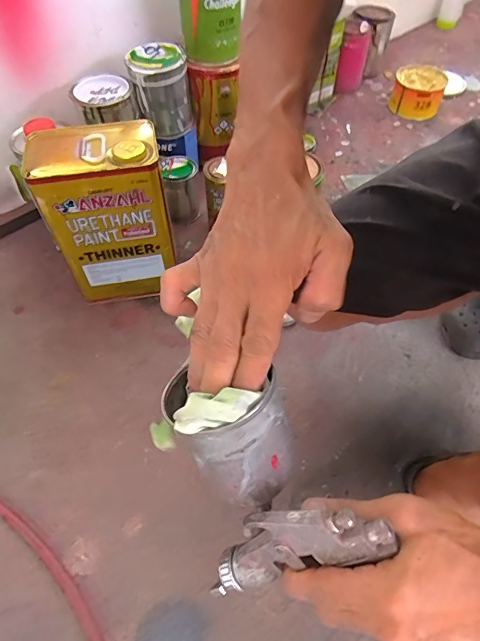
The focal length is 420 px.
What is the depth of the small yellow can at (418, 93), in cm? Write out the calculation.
Edge pixels: (391, 93), (444, 93)
True span ≈ 13.2 cm
Span in the image = 444 - 391 = 53 px
Distance from the camera = focal length × true span / span in the image = 420 × 13.2 / 53 = 104.6 cm
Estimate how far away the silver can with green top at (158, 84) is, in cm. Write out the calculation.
Edge pixels: (149, 42), (177, 136)
True span ≈ 17.1 cm
Span in the image = √((177 - 149)² + (136 - 42)²) = 98 px
Distance from the camera = focal length × true span / span in the image = 420 × 17.1 / 98 = 73.3 cm
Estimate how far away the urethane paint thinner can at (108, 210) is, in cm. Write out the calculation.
Edge pixels: (81, 125), (111, 299)
True span ≈ 26.7 cm
Span in the image = √((111 - 81)² + (299 - 125)²) = 177 px
Distance from the camera = focal length × true span / span in the image = 420 × 26.7 / 177 = 63.4 cm
